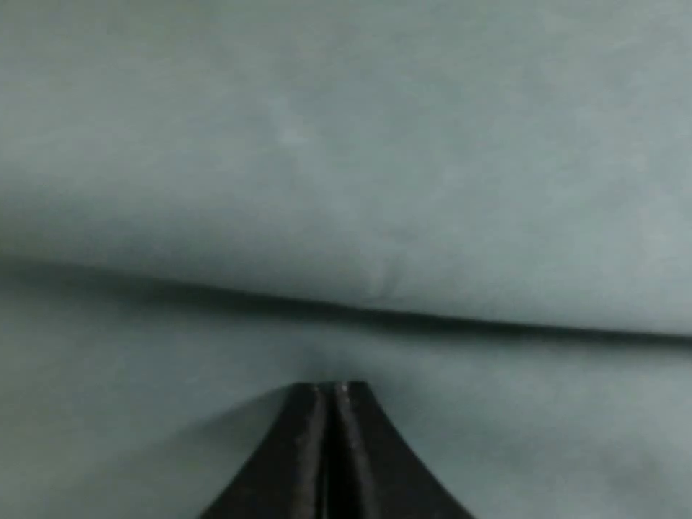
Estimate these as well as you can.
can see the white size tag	no
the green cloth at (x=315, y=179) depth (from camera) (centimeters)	11.2
